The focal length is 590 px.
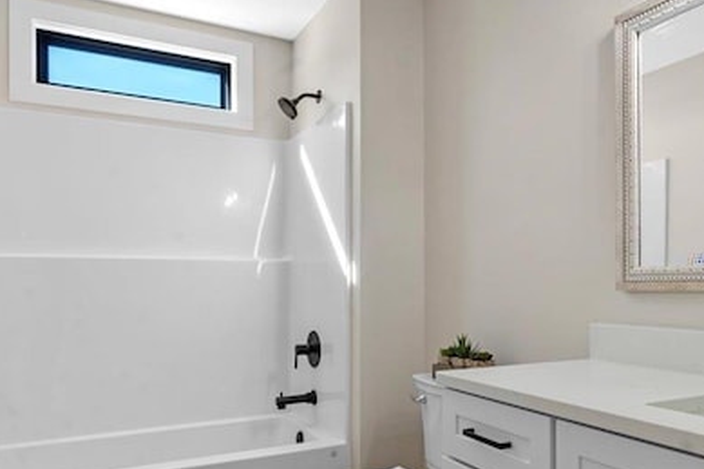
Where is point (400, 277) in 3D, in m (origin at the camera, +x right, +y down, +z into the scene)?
(0.22, 0.20, 2.61)

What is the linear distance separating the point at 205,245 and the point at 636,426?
104 inches

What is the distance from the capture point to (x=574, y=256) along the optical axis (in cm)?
182

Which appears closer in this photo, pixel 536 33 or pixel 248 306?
pixel 536 33

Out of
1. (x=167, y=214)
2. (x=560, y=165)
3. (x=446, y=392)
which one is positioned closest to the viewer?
(x=446, y=392)

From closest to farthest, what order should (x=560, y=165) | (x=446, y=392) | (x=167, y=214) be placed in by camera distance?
(x=446, y=392) → (x=560, y=165) → (x=167, y=214)

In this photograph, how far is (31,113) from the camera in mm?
2957

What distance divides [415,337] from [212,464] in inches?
38.8

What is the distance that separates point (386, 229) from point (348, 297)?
346mm

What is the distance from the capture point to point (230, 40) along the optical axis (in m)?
3.39

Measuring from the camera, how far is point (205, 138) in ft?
10.7

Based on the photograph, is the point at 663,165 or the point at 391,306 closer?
the point at 663,165

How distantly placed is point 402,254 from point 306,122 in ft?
3.33

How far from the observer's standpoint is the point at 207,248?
3225 millimetres

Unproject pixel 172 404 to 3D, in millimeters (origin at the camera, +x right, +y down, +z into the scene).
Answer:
(-900, 865, 3017)

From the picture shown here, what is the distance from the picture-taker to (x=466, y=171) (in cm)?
240

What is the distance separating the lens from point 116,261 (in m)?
3.01

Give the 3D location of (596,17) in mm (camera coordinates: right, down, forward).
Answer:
(741, -652, 1802)

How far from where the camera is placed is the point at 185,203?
320cm

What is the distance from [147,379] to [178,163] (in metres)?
1.11

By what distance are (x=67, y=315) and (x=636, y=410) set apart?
266 cm

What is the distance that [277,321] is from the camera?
3282mm

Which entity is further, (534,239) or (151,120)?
(151,120)
